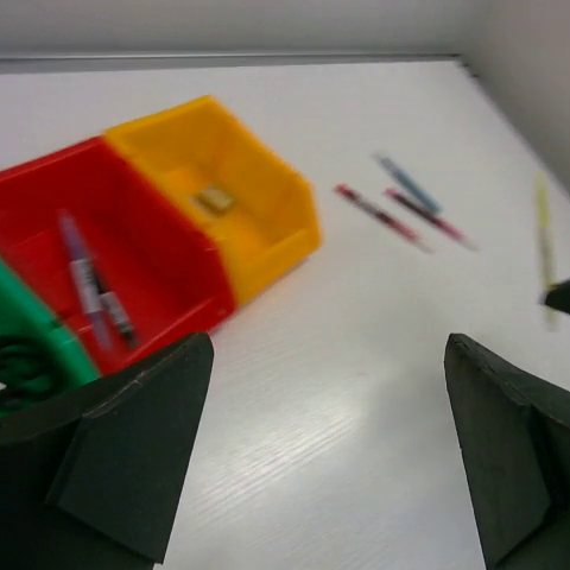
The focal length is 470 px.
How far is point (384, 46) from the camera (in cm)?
80.2
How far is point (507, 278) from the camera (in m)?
0.591
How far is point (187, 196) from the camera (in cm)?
46.8
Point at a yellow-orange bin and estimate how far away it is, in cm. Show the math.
Position in the image: (191, 147)
Opposite edges: (166, 111), (292, 267)
Span in the image = √((292 − 166)² + (267 − 111)²) = 201 px
Real span ≈ 18.1 cm
Depth = focal length × real span ÷ span in the image = 470 × 18.1 ÷ 201 = 42.3 cm
